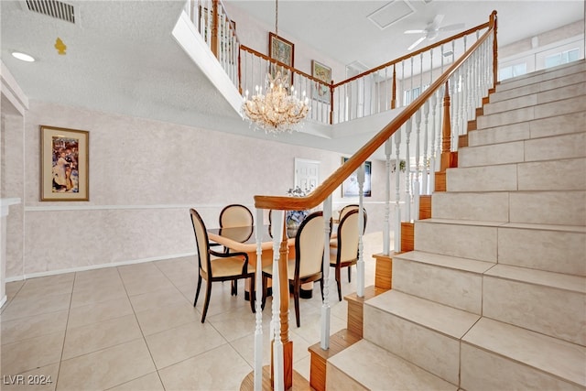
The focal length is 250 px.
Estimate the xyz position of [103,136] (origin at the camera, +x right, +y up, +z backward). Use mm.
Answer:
(-2921, 901, -3828)

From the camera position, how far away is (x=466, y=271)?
3.96ft

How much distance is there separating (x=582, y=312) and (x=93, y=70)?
393cm

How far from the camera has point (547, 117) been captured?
6.51 ft

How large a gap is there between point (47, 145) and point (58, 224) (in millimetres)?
1120

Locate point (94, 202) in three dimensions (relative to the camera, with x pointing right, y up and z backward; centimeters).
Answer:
(-302, -11, -380)

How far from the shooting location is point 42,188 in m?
3.45

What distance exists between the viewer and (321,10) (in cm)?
500

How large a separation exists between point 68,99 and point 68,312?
276 cm

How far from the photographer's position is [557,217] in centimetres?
138

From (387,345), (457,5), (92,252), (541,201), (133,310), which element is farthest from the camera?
(457,5)

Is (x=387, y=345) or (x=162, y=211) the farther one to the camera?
(x=162, y=211)

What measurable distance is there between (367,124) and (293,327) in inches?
156

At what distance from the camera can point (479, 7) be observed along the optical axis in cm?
493

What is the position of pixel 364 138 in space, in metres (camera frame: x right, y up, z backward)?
(1.59, 1.25, -5.50)

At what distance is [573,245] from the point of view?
3.76 ft

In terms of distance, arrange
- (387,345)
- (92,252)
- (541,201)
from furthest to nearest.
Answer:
(92,252), (541,201), (387,345)

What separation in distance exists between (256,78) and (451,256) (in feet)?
15.8

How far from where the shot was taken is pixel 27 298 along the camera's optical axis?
270 centimetres

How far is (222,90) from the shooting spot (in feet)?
10.2

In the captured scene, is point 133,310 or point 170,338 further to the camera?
point 133,310

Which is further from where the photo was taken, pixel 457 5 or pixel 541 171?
pixel 457 5

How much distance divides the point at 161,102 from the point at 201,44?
4.52 ft
